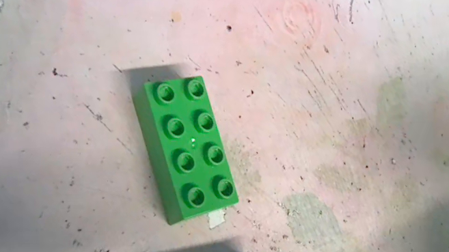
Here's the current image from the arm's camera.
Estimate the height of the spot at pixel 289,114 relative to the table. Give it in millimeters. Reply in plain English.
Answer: It's 0mm up.
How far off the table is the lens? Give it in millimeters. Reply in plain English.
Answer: The camera is at 222mm.
